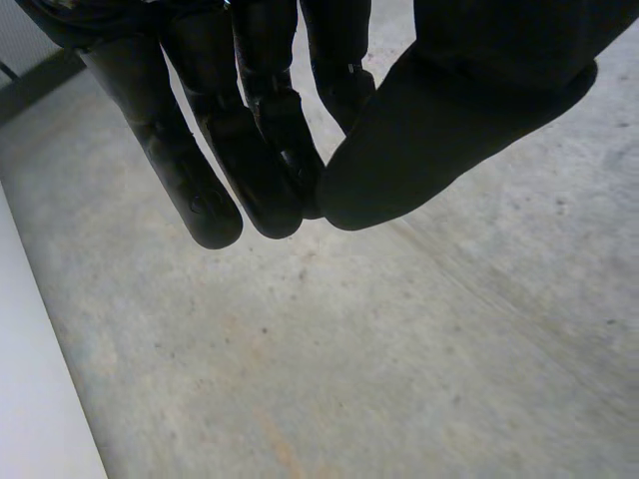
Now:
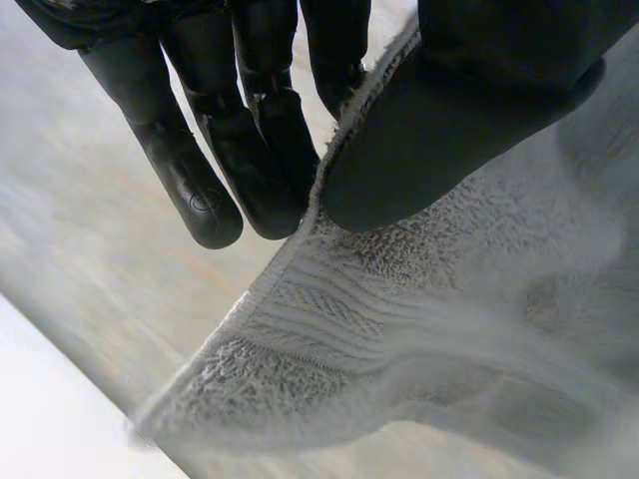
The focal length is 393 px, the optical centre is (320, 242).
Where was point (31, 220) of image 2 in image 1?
[123, 328]
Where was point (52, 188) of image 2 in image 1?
[150, 302]
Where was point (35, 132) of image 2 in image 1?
[152, 246]
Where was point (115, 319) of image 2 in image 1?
[167, 461]
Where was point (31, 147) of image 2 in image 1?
[144, 259]
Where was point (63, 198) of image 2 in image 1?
[156, 314]
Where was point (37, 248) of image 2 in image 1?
[119, 359]
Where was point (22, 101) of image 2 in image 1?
[150, 216]
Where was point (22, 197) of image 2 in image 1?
[122, 304]
